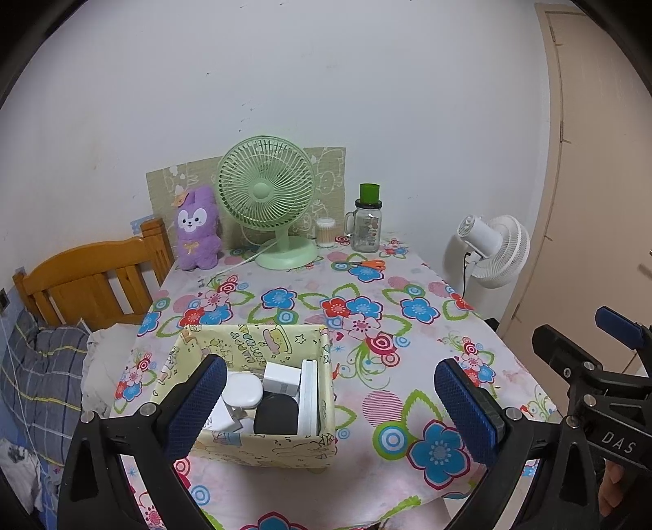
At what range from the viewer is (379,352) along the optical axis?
0.390 metres

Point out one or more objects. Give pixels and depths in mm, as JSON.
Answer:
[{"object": "green fan", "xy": [267, 199], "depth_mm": 479}]

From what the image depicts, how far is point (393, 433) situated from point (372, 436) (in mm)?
27

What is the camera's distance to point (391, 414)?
29.6 centimetres

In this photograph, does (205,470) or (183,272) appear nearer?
(205,470)

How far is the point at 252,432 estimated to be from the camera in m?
0.266

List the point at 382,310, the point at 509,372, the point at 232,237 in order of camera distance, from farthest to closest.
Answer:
the point at 232,237, the point at 382,310, the point at 509,372

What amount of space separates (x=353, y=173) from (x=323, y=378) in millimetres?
632

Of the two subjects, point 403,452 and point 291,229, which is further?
point 291,229

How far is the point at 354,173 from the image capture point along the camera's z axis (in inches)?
27.66

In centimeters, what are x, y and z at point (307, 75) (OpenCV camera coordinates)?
(-5.7, -57.3, 50.6)

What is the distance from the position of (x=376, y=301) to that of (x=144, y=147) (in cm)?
75.4

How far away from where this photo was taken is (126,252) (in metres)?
0.589

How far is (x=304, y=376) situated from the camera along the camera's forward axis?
29.6 cm

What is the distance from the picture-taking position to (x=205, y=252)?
0.603 m

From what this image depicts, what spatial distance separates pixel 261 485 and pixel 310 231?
68.6 centimetres

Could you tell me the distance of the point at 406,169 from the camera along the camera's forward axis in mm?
726

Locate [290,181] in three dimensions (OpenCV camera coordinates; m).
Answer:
(-0.076, -0.206, 0.466)
